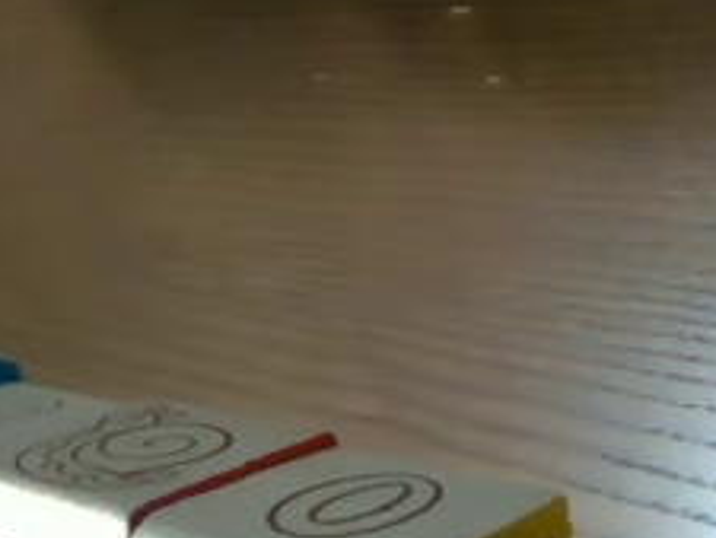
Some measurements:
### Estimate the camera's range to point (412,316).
In camera coordinates, point (412,316) has a depth of 255 millimetres.

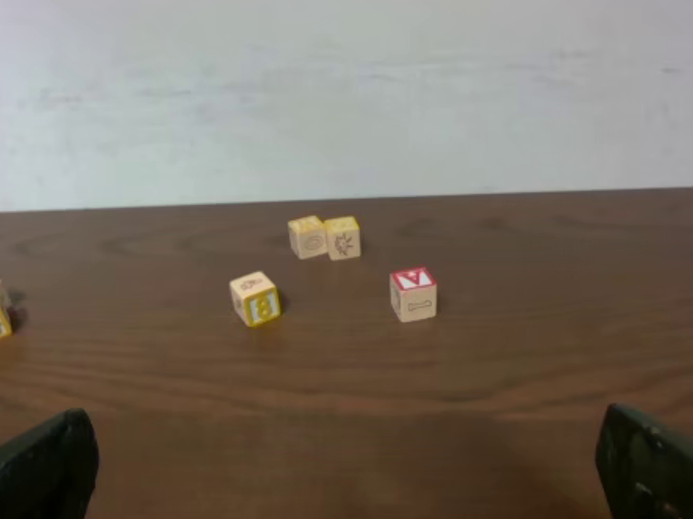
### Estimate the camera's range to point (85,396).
In camera coordinates, point (85,396) has a depth of 351 millimetres.

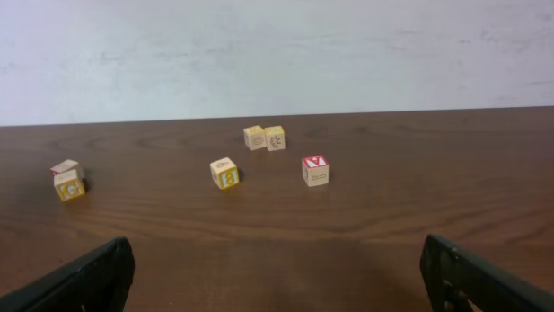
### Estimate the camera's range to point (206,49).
In camera coordinates, point (206,49) has a depth of 546 millimetres.

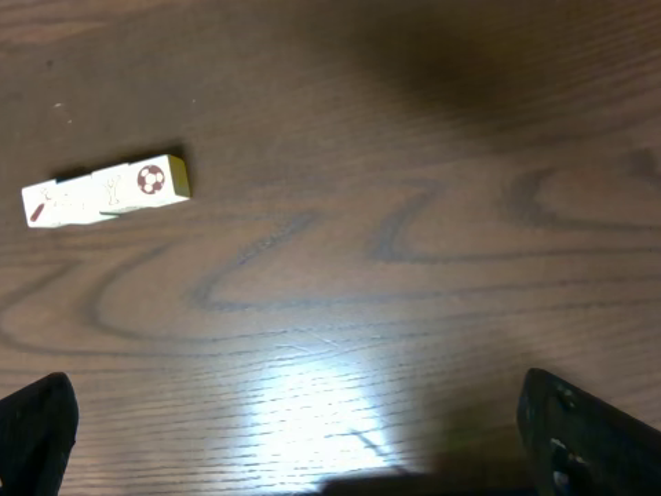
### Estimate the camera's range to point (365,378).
In camera coordinates, point (365,378) has a depth of 318 millimetres.

